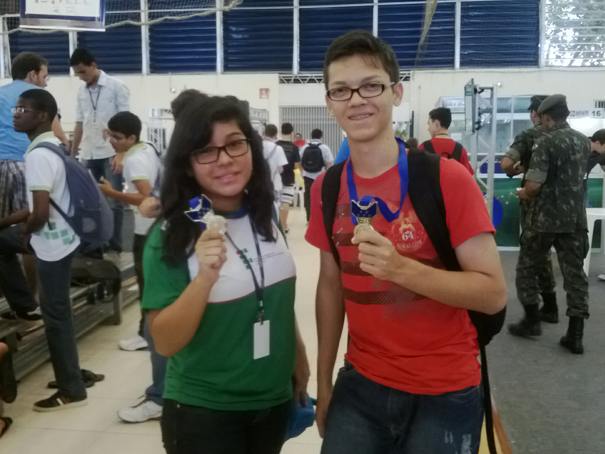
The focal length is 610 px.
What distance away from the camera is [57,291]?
3.12m

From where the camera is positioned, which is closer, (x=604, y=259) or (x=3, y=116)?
(x=3, y=116)

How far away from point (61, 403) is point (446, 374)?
261 centimetres

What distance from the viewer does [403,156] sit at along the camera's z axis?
1.30m

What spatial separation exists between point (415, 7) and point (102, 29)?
10.7m

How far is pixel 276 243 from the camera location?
58.1 inches

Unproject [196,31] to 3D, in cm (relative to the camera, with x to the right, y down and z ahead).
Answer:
(-281, -519, 1607)

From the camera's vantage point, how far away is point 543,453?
2.66 m

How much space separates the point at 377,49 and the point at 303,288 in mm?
4905

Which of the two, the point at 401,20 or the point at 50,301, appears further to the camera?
the point at 401,20

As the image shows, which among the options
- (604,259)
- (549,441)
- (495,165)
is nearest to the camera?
(549,441)

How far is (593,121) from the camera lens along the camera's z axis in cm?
1322

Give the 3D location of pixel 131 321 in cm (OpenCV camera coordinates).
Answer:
(-141, 77, 499)

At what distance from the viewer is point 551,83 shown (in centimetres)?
1522

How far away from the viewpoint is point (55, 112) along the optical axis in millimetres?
3086

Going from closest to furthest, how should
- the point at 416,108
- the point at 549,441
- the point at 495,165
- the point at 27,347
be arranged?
the point at 549,441
the point at 27,347
the point at 495,165
the point at 416,108

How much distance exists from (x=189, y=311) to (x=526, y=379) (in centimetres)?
284

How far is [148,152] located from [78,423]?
5.01 ft

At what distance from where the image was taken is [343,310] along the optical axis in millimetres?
1519

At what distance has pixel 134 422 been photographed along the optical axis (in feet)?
10.1

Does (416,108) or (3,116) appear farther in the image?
(416,108)

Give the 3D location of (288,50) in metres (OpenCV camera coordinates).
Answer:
(-0.38, -4.69, 16.12)

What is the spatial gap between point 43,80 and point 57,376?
6.77 ft
